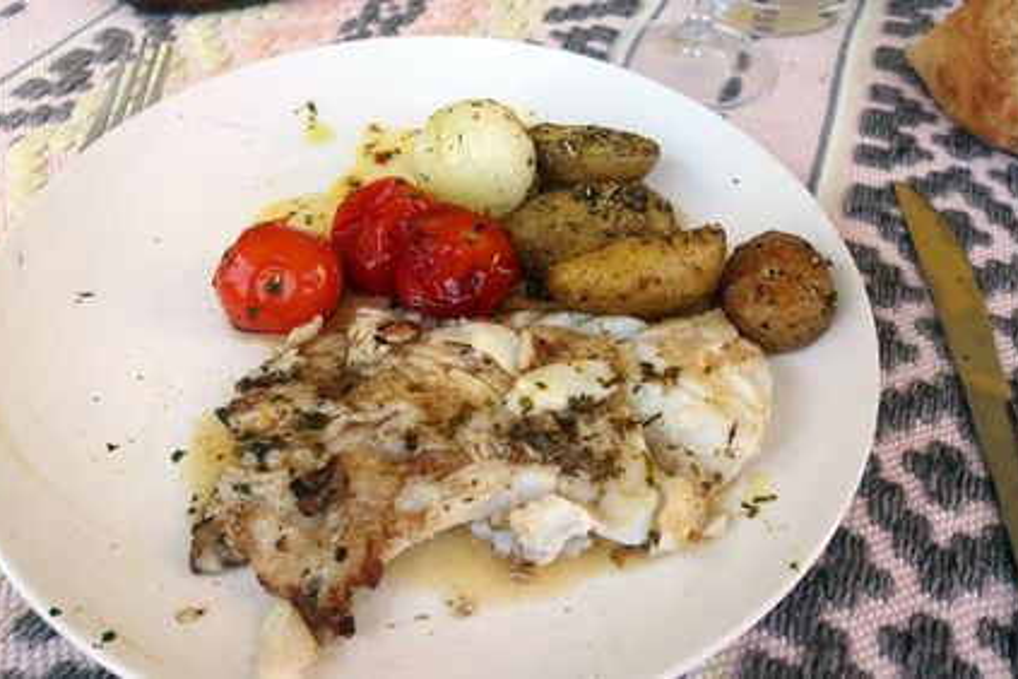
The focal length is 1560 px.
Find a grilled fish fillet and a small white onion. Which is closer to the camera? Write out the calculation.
Grilled fish fillet: pixel (475, 444), depth ≈ 37.7 cm
Small white onion: pixel (475, 157), depth ≈ 45.0 cm
Comparison: 37.7 < 45.0
Closer to the camera: grilled fish fillet
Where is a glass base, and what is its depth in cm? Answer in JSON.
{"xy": [706, 61], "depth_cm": 55.2}
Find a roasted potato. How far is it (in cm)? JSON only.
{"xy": [643, 275], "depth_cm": 42.0}
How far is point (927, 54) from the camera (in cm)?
53.6
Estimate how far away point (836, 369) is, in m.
0.406
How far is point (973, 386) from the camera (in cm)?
42.7
